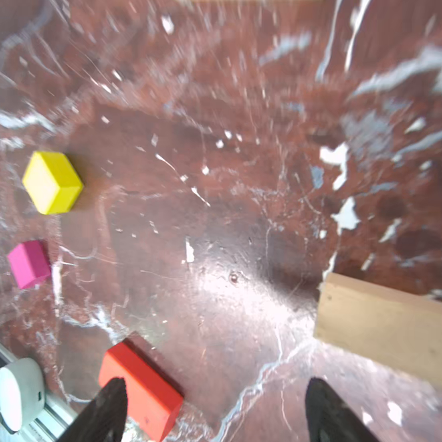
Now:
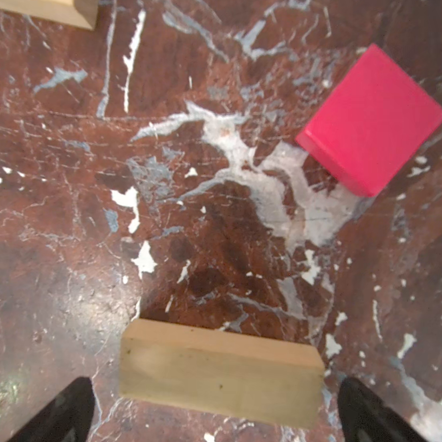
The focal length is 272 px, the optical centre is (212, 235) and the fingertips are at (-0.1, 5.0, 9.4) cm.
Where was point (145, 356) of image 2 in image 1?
[347, 306]
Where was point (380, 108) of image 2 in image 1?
out of view
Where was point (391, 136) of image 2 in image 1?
out of view
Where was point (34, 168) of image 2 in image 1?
[250, 132]
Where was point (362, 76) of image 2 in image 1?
out of view
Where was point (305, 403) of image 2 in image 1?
out of view
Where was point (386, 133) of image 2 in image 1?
out of view
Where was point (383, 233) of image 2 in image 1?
out of view
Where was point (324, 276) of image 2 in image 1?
out of view
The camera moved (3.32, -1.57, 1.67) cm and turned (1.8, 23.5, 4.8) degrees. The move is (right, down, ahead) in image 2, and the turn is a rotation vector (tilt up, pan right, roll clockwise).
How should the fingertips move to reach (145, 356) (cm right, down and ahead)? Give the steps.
In image 1: (347, 306)
Lens distortion: small
With the camera's turn undone = (347, 306) rotated by (-1.8, -23.5, -4.8) degrees = (231, 301)
Parallax in x = 231 - 145 = 86 px
Pixels from centre = 231 - 212 = 19 px
Depth = (focal length * move right - pixels from centre * move ahead) / parallax = (272 * 3.32 - 19 * 1.67) / 86 = (903.04 - 31.73) / 86 = 871.31 / 86 = 10.1 cm
Right of the camera ~ -2.5 cm
Down from the camera ~ 4.2 cm
From the fingertips = (right, down, depth) - fingertips = (-2.5, 4.2, 10.1) - (-0.1, 5.0, 9.4) = (-2.4, -0.8, 0.7) cm
Between the fingers? maybe
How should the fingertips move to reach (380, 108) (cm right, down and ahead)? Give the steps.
In image 1: out of view, so can't triangulate
Estimated depth ~ 8.2 cm
Right of the camera ~ 5.0 cm
Down from the camera ~ -3.6 cm
From the fingertips = (right, down, depth) - fingertips = (5.0, -3.6, 8.2) - (-0.1, 5.0, 9.4) = (5.1, -8.6, -1.2) cm
Between the fingers? no
